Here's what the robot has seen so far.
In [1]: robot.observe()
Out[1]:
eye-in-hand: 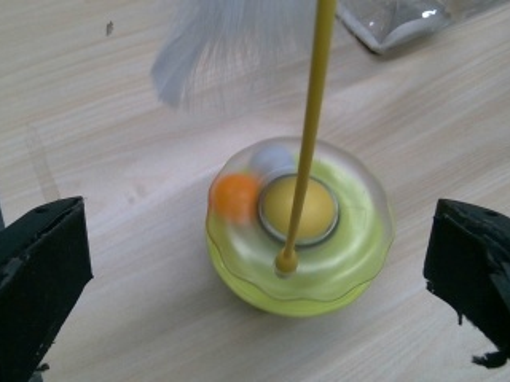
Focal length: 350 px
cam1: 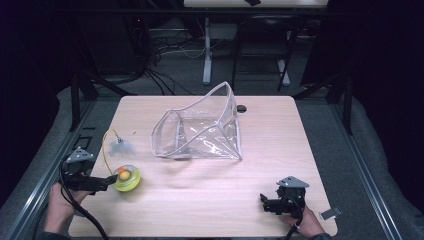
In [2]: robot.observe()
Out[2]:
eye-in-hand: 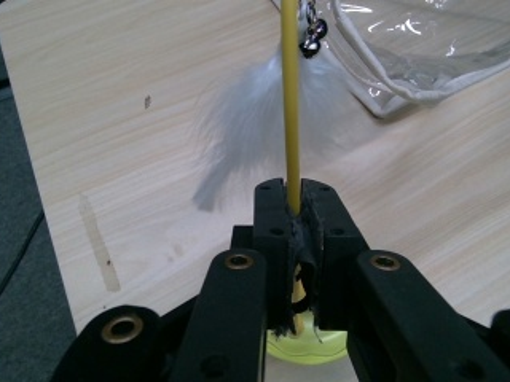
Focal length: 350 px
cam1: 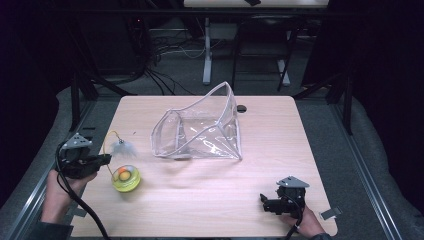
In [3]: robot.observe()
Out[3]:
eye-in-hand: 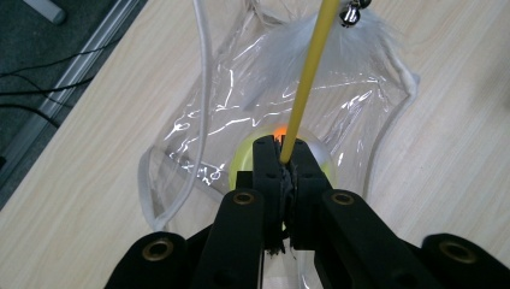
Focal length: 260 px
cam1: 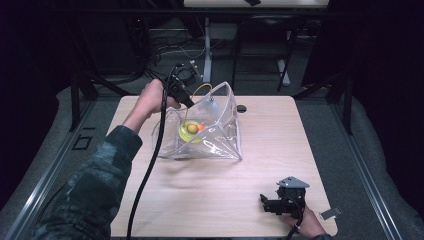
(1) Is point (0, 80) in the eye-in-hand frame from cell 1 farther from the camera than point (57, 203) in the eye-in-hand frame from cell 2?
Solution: No
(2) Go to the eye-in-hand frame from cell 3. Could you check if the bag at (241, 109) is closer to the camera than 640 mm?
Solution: Yes
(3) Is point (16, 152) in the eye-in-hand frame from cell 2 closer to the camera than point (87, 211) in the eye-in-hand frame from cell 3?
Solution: No
